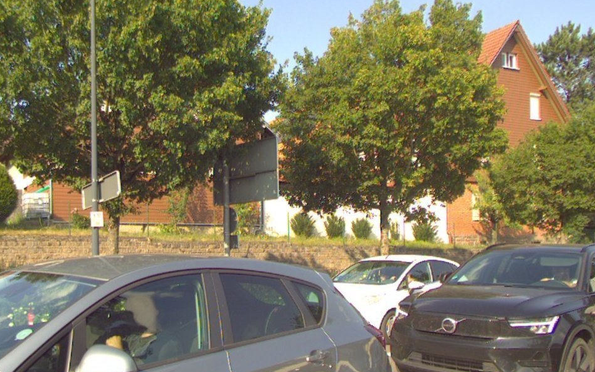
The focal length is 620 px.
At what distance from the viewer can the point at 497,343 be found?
621 cm

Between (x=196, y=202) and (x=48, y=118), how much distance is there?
16308 millimetres

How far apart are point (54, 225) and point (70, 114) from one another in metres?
12.3

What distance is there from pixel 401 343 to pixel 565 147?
20.8 metres

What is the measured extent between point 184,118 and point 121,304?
9244mm

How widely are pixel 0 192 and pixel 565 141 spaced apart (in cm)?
2163

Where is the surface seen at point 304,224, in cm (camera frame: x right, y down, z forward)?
(29, 183, 3060)

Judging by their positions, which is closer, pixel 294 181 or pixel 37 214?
pixel 294 181

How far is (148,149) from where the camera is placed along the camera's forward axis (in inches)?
525

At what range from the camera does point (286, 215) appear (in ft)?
102

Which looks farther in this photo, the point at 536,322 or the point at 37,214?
the point at 37,214

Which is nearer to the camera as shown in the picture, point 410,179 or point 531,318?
point 531,318

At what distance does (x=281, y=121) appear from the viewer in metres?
21.5

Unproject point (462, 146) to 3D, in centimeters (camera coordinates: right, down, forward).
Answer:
(442, -99, 1849)

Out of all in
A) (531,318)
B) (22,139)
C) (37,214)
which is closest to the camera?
(531,318)

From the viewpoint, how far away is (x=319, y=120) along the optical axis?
62.2ft

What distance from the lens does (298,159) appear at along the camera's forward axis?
19151 mm

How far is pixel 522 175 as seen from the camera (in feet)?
95.3

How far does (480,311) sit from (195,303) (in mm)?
3889

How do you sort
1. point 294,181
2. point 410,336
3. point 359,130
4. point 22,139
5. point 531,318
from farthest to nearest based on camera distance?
point 294,181 → point 359,130 → point 22,139 → point 410,336 → point 531,318

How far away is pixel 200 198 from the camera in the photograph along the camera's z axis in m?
28.3

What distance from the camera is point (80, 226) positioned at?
968 inches

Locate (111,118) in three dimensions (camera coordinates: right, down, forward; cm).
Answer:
(-458, -163, 1490)
